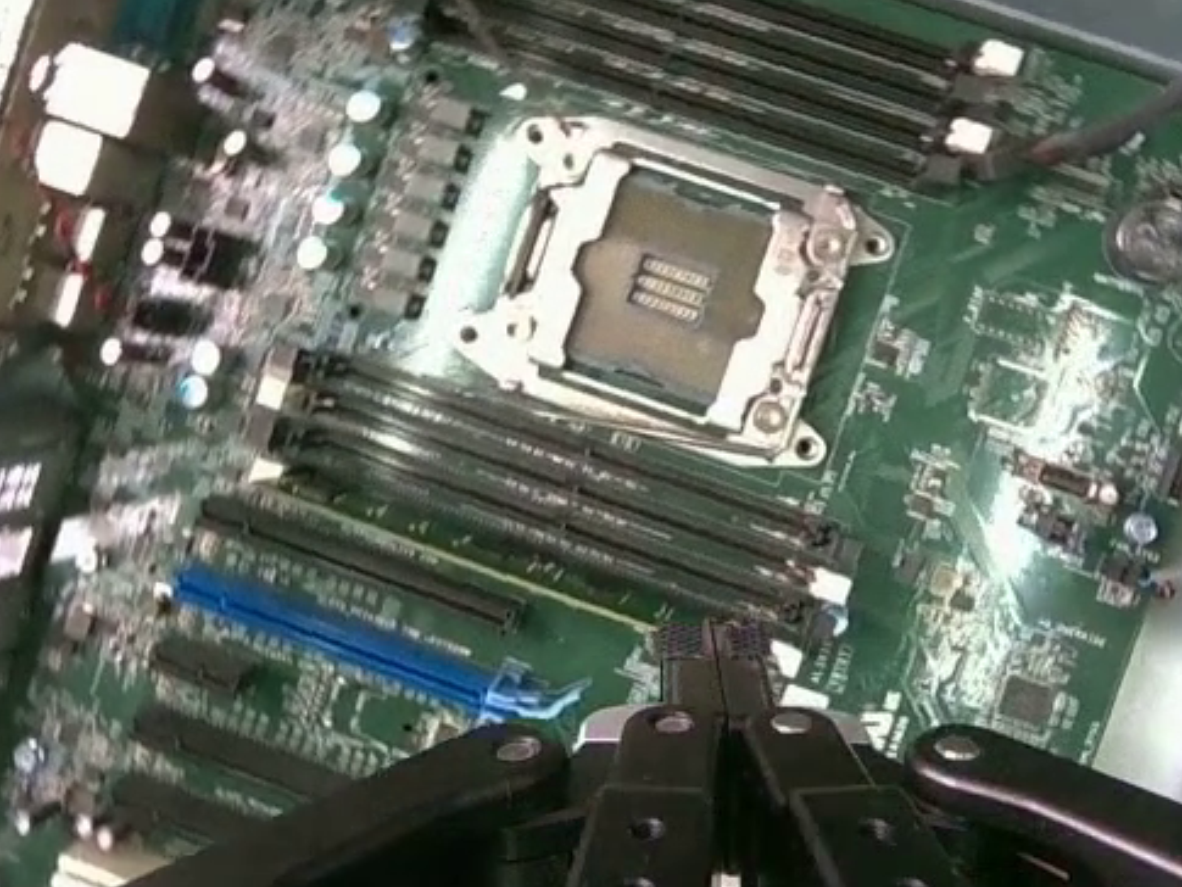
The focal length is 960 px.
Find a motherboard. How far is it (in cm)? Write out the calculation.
Location: (595, 281)
Edge pixels: (96, 337), (1126, 660)
Size in the image = sqrt((1126 - 96)**2 + (660 - 337)**2) = 1079 px
Physical size ~ 29.1 cm
Distance = focal length * physical size / size in the image = 960 * 29.1 / 1079 = 25.9 cm
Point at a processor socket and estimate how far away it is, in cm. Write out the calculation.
Location: (676, 274)
Edge pixels: (515, 247), (821, 338)
Size in the image = sqrt((821 - 515)**2 + (338 - 247)**2) = 319 px
Physical size ~ 8.4 cm
Distance = focal length * physical size / size in the image = 960 * 8.4 / 319 = 25.3 cm
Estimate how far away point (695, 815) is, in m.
0.085
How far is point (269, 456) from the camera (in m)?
0.246
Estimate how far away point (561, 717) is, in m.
0.256
